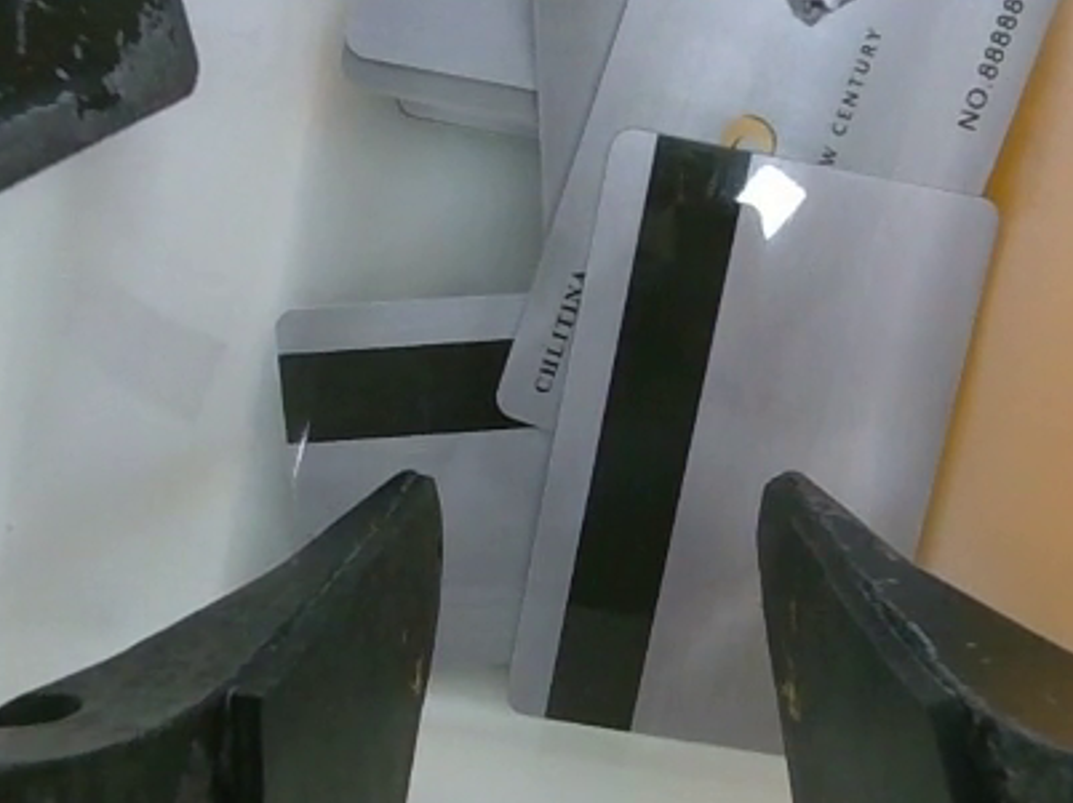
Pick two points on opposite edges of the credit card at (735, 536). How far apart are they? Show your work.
True span ≈ 8.2 cm
Endpoints: (696, 740), (808, 164)
Apparent span = √((808 - 696)² + (740 - 164)²) = 587 px
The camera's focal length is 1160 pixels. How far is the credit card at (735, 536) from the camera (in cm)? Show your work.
Depth = focal length · true span / apparent span = 1160 · 8.2 / 587 = 16.2 cm
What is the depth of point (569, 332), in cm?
15.6
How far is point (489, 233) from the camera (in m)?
0.168
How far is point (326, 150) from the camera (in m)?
0.166
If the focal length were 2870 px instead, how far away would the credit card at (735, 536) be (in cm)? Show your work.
Depth = focal length · true span / apparent span = 2870 · 8.2 / 587 = 40.1 cm
